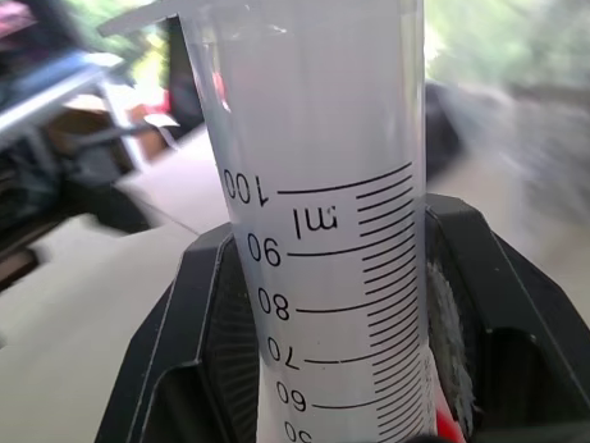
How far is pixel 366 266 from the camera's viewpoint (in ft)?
0.256

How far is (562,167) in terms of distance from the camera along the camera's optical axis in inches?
13.28

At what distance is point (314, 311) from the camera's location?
81 mm

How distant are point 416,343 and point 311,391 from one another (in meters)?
0.020

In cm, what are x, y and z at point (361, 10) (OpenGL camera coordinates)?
(0.9, 2.8, -6.6)

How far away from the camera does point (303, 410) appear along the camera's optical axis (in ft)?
0.303

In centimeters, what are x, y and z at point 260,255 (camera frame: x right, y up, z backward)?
(-0.5, -0.5, -8.0)

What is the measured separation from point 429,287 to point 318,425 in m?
0.032

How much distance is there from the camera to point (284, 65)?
68 mm

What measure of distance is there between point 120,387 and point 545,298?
54 millimetres

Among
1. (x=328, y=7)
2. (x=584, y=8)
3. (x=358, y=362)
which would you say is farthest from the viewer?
(x=584, y=8)

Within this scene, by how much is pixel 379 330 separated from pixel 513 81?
29.9 centimetres

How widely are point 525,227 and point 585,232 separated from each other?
0.137ft

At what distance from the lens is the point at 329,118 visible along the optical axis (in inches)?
2.73

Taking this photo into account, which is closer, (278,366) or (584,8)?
(278,366)

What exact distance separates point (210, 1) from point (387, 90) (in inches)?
1.07

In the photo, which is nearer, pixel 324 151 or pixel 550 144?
pixel 324 151

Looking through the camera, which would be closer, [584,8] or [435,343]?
[435,343]

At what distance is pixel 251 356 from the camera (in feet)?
0.270

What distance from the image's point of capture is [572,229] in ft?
1.202

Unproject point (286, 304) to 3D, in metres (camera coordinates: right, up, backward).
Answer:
(-0.001, -0.013, -0.082)

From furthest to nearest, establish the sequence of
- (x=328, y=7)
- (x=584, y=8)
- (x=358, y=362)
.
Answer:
(x=584, y=8)
(x=358, y=362)
(x=328, y=7)

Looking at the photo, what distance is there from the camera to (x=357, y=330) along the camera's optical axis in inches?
3.25
